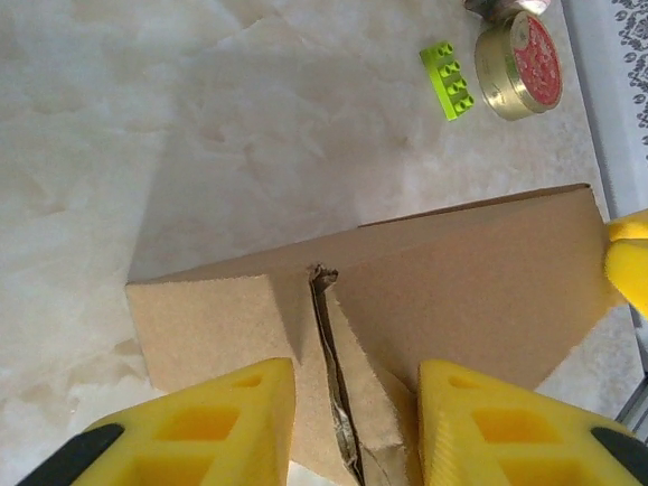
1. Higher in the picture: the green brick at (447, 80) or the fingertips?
the green brick at (447, 80)
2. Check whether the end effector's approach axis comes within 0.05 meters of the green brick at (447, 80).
nope
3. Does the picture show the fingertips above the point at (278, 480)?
yep
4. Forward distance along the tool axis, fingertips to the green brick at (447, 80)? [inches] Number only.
12.7
